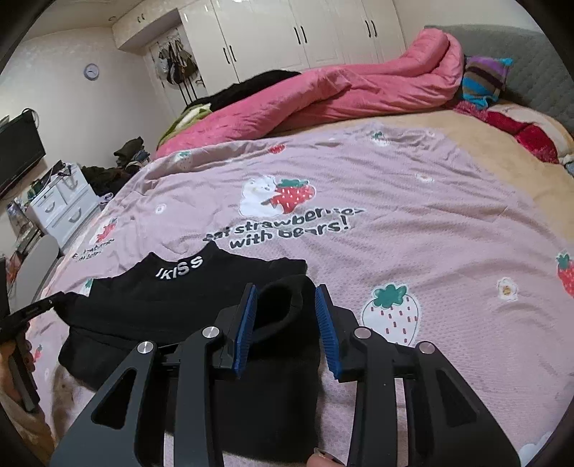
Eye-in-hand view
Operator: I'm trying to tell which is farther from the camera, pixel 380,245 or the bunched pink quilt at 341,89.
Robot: bunched pink quilt at 341,89
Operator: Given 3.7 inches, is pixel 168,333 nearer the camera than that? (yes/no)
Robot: No
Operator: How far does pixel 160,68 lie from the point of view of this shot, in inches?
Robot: 81.2
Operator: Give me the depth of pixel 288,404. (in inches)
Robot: 5.4
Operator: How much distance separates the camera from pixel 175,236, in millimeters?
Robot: 390
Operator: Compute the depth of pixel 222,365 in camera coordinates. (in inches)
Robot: 2.5
